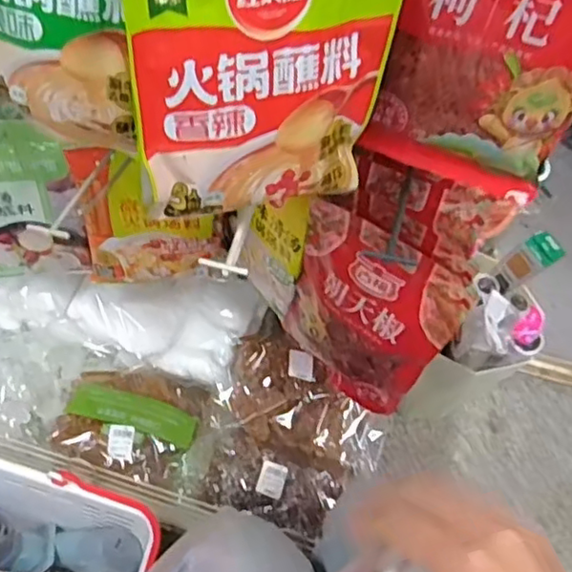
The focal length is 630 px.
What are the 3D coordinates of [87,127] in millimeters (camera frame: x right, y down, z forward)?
(-150, -119, 460)

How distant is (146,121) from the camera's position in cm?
37.4

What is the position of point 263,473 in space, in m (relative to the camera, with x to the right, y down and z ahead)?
(-0.030, 0.227, 0.771)

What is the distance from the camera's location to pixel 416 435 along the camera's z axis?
1.057m

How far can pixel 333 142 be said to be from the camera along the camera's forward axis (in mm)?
440

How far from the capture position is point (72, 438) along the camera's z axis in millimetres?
765

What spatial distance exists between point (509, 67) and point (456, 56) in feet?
0.111

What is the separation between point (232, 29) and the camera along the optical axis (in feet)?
1.163

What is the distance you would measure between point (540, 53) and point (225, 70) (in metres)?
0.205

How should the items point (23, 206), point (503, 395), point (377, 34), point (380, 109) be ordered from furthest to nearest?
point (503, 395) > point (23, 206) > point (380, 109) > point (377, 34)

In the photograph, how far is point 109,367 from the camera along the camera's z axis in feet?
2.776

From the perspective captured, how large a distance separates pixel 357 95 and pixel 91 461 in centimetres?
54.5

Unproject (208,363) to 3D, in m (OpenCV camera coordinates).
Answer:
(-0.102, 0.100, 0.813)

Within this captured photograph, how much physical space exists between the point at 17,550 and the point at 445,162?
69.4cm

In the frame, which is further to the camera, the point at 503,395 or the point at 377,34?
the point at 503,395

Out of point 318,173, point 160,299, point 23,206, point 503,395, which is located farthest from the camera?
point 503,395

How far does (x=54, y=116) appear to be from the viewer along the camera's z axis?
1.507ft

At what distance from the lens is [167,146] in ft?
1.272

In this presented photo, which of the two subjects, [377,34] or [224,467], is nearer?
[377,34]

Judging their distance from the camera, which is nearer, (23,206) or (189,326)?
(23,206)

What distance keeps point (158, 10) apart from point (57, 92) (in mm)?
146

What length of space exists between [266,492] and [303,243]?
31.1 cm

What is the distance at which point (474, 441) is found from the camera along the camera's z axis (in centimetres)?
106.4
